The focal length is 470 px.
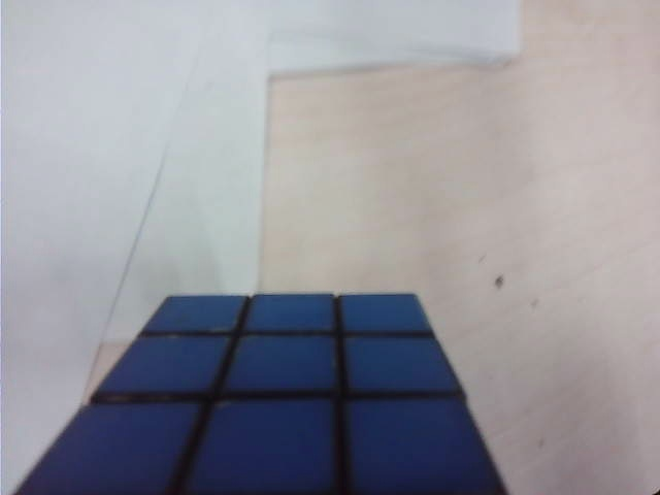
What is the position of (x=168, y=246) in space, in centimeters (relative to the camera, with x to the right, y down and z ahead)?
(-5.8, -0.1, 16.1)

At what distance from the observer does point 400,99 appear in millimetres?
187

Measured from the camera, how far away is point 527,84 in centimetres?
20.8

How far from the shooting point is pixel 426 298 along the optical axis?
20.1 centimetres

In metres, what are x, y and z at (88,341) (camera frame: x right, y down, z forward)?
(-0.083, 0.031, 0.155)

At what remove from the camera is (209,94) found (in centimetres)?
16.0

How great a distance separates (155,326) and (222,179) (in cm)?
8.1

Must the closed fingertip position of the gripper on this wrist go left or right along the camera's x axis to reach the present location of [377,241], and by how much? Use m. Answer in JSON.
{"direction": "right", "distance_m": 0.025}

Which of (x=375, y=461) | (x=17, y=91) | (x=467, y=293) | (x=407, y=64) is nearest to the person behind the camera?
(x=375, y=461)

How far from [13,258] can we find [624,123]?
264 millimetres

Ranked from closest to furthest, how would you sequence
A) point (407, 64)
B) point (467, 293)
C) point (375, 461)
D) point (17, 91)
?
point (375, 461), point (17, 91), point (407, 64), point (467, 293)

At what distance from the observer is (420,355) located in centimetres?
8.5

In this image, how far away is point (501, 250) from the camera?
213 mm

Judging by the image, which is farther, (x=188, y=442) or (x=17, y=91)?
(x=17, y=91)

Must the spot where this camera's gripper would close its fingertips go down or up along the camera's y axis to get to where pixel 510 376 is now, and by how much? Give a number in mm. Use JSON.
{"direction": "down", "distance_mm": 22}

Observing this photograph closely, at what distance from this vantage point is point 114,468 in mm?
60

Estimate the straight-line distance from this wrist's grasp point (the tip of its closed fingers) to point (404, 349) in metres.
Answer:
0.030

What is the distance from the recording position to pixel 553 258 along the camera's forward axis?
0.735 feet

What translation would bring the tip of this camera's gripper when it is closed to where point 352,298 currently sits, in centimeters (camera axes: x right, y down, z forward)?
(1.2, -2.7, 1.2)

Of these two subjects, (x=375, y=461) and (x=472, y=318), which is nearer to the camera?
(x=375, y=461)

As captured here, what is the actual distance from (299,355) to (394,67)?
5.43 inches

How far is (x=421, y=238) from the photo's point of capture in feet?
0.647

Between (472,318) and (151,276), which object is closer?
(151,276)

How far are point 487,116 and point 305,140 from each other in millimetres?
83

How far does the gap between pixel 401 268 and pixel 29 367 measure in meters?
0.136

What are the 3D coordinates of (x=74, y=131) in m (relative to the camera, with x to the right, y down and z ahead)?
(-0.083, -0.037, 0.147)

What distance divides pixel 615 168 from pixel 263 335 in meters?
0.215
